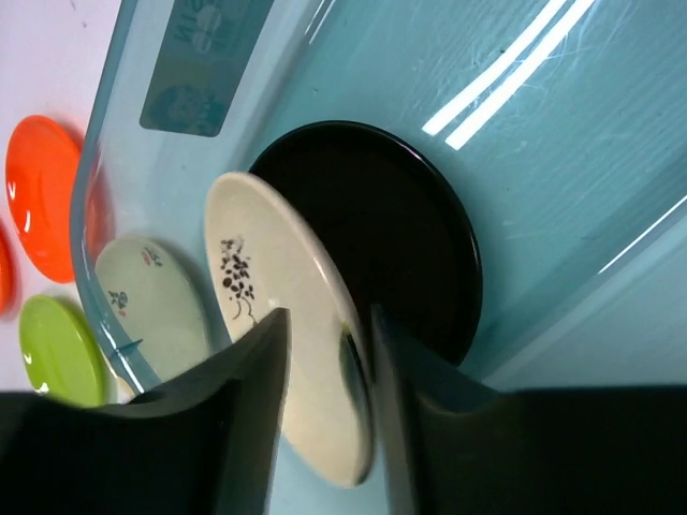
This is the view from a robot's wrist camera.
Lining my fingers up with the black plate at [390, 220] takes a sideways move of 2.7 cm to the right.
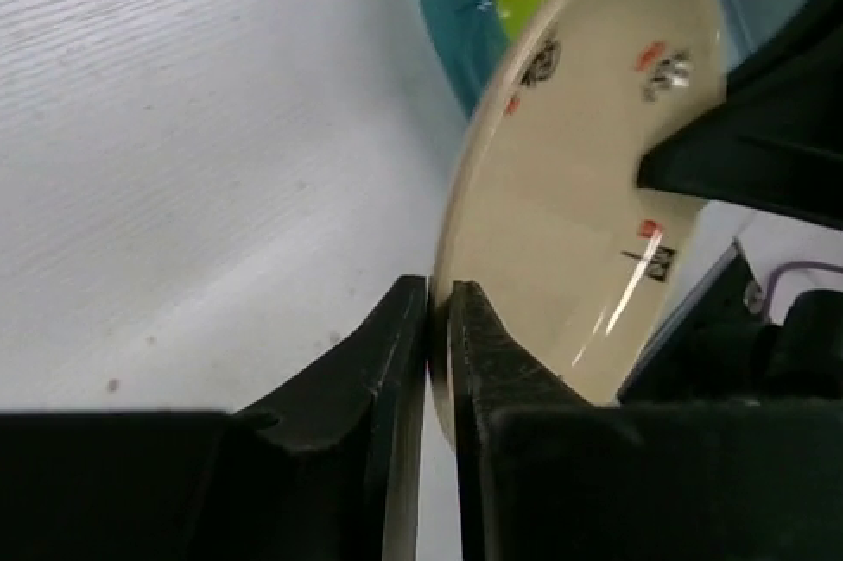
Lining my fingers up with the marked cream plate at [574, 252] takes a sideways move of 4.1 cm to the right.
